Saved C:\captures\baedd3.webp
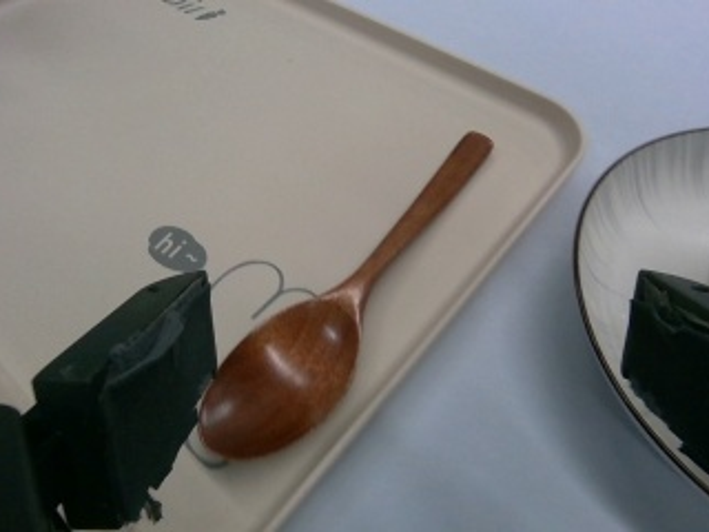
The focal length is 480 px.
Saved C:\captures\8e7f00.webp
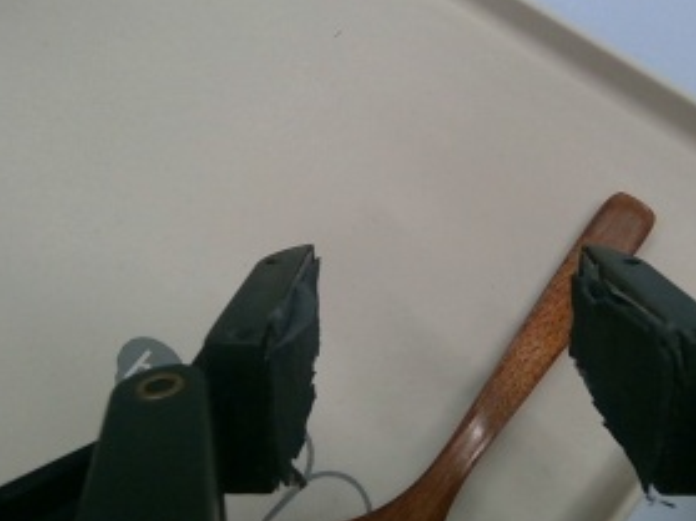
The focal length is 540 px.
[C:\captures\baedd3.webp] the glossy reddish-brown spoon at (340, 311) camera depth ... 181 mm
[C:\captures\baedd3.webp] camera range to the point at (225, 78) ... 283 mm
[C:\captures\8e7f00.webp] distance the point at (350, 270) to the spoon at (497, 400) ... 59 mm
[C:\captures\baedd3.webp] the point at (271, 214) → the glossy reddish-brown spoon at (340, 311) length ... 68 mm
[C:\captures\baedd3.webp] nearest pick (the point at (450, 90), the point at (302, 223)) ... the point at (302, 223)
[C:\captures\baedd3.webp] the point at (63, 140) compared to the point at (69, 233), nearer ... the point at (69, 233)
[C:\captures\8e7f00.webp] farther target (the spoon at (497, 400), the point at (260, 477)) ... the spoon at (497, 400)
